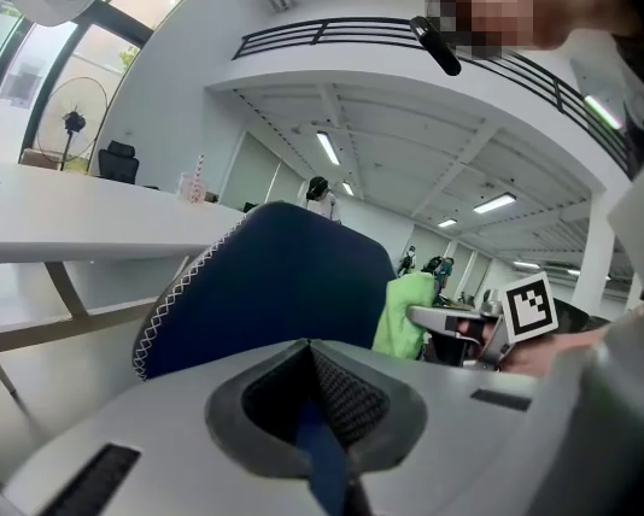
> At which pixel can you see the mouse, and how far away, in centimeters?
I can't see the mouse here.
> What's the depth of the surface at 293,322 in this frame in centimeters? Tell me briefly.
The camera sees the surface at 293,322 at a depth of 20.9 centimetres.
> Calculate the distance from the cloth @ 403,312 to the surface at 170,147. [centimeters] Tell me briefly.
The Euclidean distance from the cloth @ 403,312 to the surface at 170,147 measures 340.2 centimetres.
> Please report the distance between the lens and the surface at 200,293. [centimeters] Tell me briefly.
The surface at 200,293 appears at a camera distance of 15.1 centimetres.
